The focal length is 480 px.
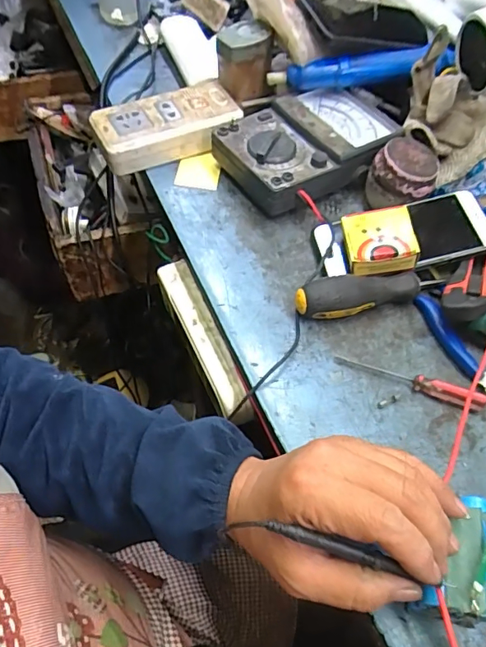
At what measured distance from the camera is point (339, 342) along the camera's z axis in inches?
16.35

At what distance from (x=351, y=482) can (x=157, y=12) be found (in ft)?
2.368

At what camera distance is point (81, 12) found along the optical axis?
795 millimetres

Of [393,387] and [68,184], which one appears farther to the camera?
[68,184]

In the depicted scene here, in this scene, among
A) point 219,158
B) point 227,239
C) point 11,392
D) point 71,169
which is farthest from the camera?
point 71,169

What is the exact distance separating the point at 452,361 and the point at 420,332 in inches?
1.49

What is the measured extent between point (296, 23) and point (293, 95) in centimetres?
6.4

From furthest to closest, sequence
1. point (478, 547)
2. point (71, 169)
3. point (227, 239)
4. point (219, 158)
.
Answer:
point (71, 169) > point (219, 158) > point (227, 239) > point (478, 547)

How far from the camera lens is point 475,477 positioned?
34.0 cm

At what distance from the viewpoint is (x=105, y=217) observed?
0.670m

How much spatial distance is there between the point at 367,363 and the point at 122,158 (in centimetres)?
32.3

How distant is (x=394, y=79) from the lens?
56.9cm

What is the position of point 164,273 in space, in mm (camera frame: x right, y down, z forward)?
(-76, -44, 502)

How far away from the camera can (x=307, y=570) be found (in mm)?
243

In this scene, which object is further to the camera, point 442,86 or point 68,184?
point 68,184

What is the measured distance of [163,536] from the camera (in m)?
0.300

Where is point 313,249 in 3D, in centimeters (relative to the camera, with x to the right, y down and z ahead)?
(7.0, -6.6, 48.6)

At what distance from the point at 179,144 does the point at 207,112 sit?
0.046 metres

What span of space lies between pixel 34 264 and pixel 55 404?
4.075ft

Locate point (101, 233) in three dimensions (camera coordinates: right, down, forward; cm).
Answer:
(-17.0, -10.1, 62.4)

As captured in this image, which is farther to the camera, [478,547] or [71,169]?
[71,169]

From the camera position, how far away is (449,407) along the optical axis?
14.88 inches

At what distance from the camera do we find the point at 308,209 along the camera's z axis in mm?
517
